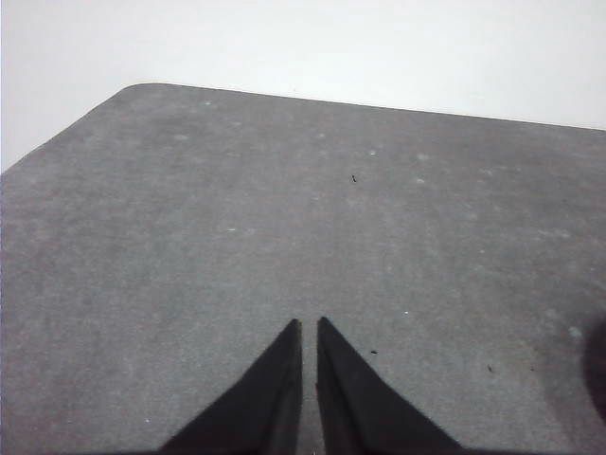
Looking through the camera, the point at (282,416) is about 86 millimeters away.
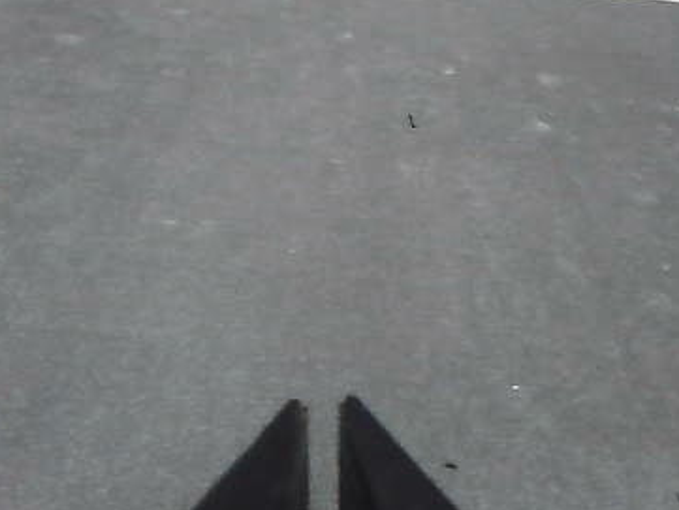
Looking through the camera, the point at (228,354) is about 304 millimeters away.
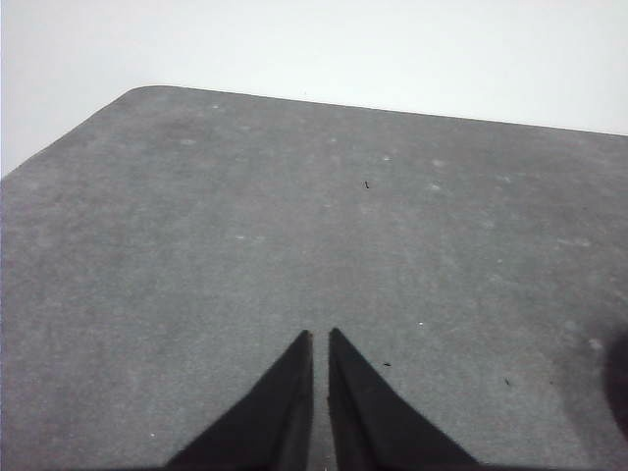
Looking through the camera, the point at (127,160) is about 466 millimeters away.
